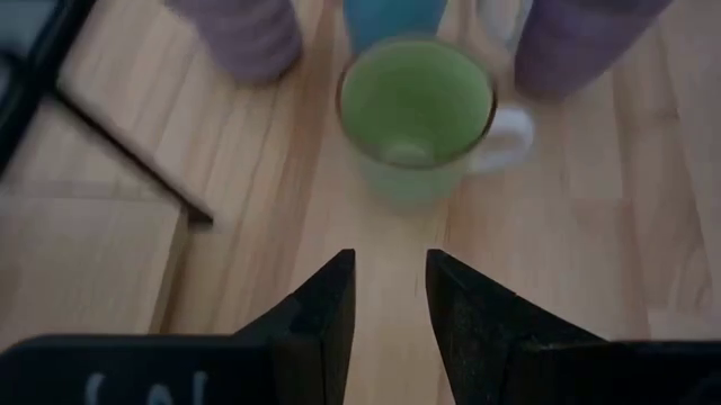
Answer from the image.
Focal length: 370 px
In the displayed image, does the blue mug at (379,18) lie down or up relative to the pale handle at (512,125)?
up
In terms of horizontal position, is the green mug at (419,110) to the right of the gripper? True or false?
true
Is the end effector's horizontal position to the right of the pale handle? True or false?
false
